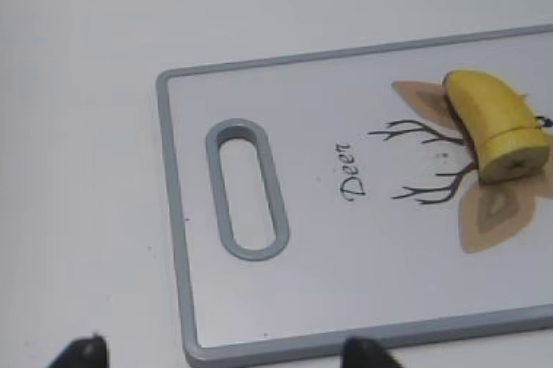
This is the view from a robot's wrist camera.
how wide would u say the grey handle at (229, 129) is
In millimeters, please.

About 39 millimeters across.

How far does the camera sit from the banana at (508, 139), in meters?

0.398 meters, roughly.

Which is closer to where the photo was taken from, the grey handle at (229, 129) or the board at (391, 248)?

It looks like the board is nearer.

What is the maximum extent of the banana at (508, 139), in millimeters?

Around 69 millimeters long.

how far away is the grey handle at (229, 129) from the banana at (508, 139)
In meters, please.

Somewhere around 0.161 meters.

